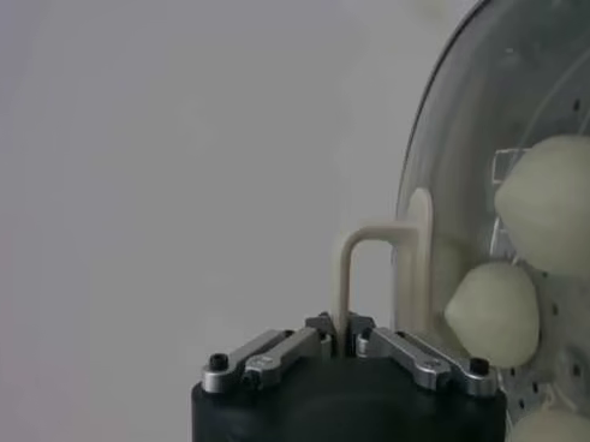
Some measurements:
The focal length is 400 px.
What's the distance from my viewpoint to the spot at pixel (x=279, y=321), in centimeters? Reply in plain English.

The spot at pixel (x=279, y=321) is at a depth of 52.5 centimeters.

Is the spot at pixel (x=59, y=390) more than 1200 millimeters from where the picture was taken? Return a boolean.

False

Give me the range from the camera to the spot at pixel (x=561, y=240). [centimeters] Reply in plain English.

The range from the camera to the spot at pixel (x=561, y=240) is 19.0 centimeters.

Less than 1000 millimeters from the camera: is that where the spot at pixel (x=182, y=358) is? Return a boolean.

True

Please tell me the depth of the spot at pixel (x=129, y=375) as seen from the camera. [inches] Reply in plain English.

The spot at pixel (x=129, y=375) appears at a camera distance of 21.1 inches.

